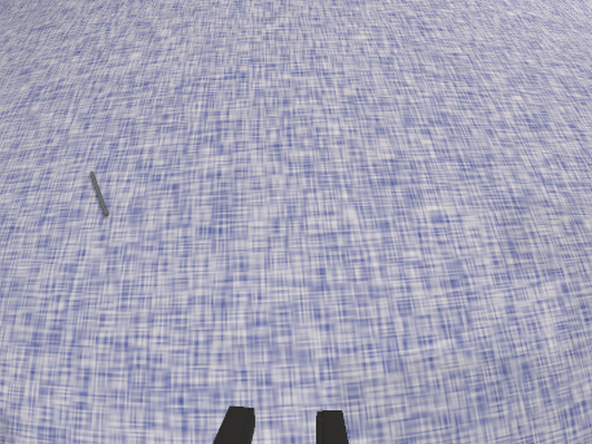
Which is the more distant of point <314, 383> and point <298, 185>?
Answer:
point <298, 185>
Which is the more distant of point <355, 427> and point <226, 249>?
Answer:
point <226, 249>
Which is the more distant of point <31, 189> and point <42, 396>?
Answer:
point <31, 189>
Need depth of point <334, 392> from the camera. A rough figure will do.
Answer:
around 10 inches
